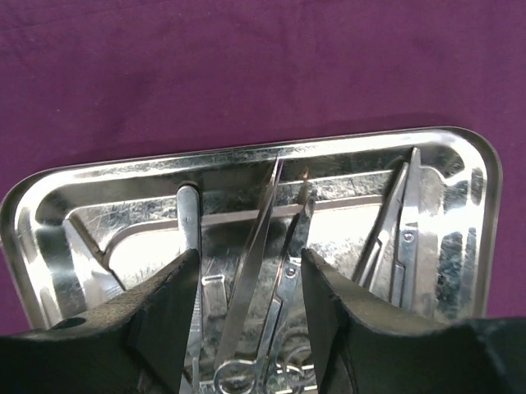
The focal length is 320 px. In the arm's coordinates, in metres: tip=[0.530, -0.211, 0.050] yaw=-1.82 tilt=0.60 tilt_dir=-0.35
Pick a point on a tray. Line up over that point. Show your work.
Tray: at (123, 200)
Going straight down, the gripper lands at: (249, 236)
Error right in the picture ≈ -0.062 m
Error up in the picture ≈ 0.019 m
Picture right, in the arm's axes = (cos(yaw), sin(yaw)) = (cos(-1.82), sin(-1.82)) = (-0.247, -0.969)
Picture up, in the arm's axes = (-sin(yaw), cos(yaw)) = (0.969, -0.247)
Move = error right × picture right + error up × picture up = -0.062 × (-0.247, -0.969) + 0.019 × (0.969, -0.247) = (0.034, 0.055) m
Target = tip + move = (0.530, -0.211) + (0.034, 0.055) = (0.564, -0.156) m
Distance to move = √(0.034² + 0.055²) = 0.065 m
Lined up to begin with (within 0.02 m)? 0.065 ≥ 0.02, so no
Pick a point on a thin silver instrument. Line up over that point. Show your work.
Thin silver instrument: at (245, 281)
Going straight down, the gripper lands at: (249, 236)
Error right in the picture ≈ -0.002 m
Error up in the picture ≈ -0.027 m
Picture right, in the arm's axes = (cos(yaw), sin(yaw)) = (cos(-1.82), sin(-1.82)) = (-0.247, -0.969)
Picture up, in the arm's axes = (-sin(yaw), cos(yaw)) = (0.969, -0.247)
Move = error right × picture right + error up × picture up = -0.002 × (-0.247, -0.969) + (-0.027) × (0.969, -0.247) = (-0.026, 0.009) m
Target = tip + move = (0.530, -0.211) + (-0.026, 0.009) = (0.504, -0.202) m
Distance to move = √((-0.026)² + 0.009²) = 0.028 m
Lined up to begin with (within 0.02 m)? 0.028 ≥ 0.02, so no
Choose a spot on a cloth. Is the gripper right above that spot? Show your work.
Cloth: at (119, 78)
Going straight down, the gripper lands at: (249, 236)
Error right in the picture ≈ -0.059 m
Error up in the picture ≈ 0.077 m
Picture right, in the arm's axes = (cos(yaw), sin(yaw)) = (cos(-1.82), sin(-1.82)) = (-0.247, -0.969)
Picture up, in the arm's axes = (-sin(yaw), cos(yaw)) = (0.969, -0.247)
Move = error right × picture right + error up × picture up = -0.059 × (-0.247, -0.969) + 0.077 × (0.969, -0.247) = (0.089, 0.038) m
Target = tip + move = (0.530, -0.211) + (0.089, 0.038) = (0.619, -0.173) m
Distance to move = √(0.089² + 0.038²) = 0.097 m
Lined up (within 0.02 m)? 0.097 ≥ 0.02, so no
